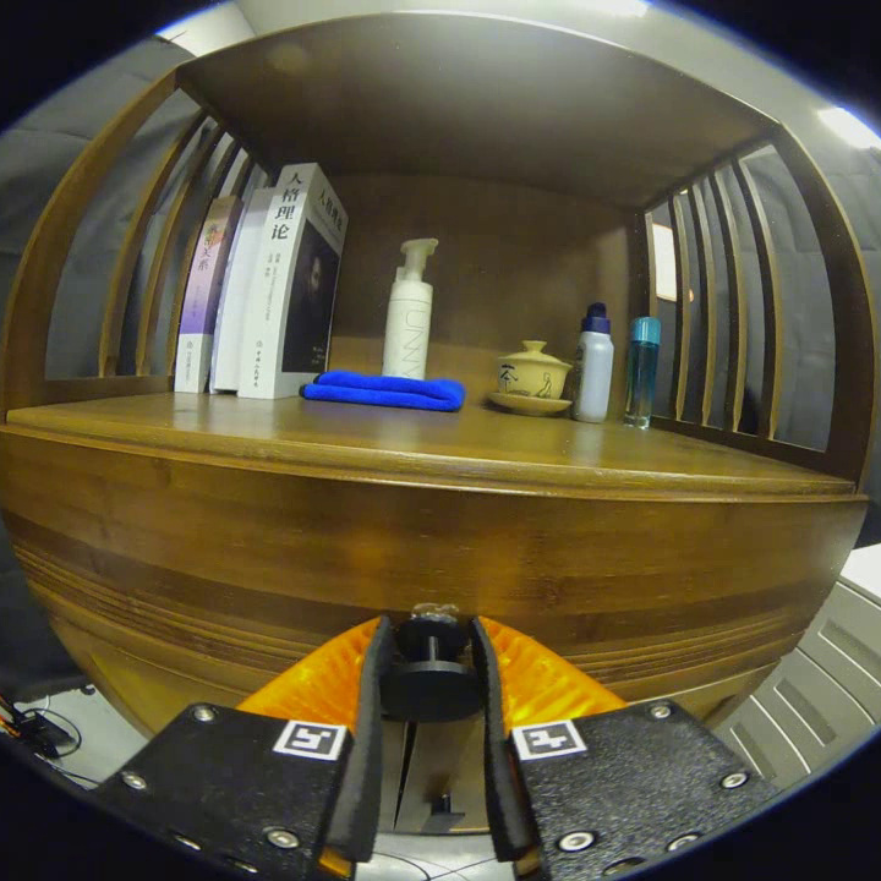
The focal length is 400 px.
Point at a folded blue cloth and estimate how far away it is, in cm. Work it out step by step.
Pixel: (383, 392)
Edges: (308, 383), (464, 397)
Span in the image = sqrt((464 - 308)**2 + (397 - 383)**2) = 157 px
True span ~ 13.9 cm
Distance from the camera = focal length * true span / span in the image = 400 * 13.9 / 157 = 35.4 cm
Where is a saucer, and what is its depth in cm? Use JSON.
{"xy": [531, 405], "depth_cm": 37.9}
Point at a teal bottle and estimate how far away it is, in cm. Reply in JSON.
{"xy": [641, 370], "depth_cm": 39.8}
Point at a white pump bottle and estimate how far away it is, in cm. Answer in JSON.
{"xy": [409, 312], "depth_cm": 36.7}
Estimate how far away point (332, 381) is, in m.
0.34
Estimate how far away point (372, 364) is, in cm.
47.6
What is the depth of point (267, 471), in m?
0.13
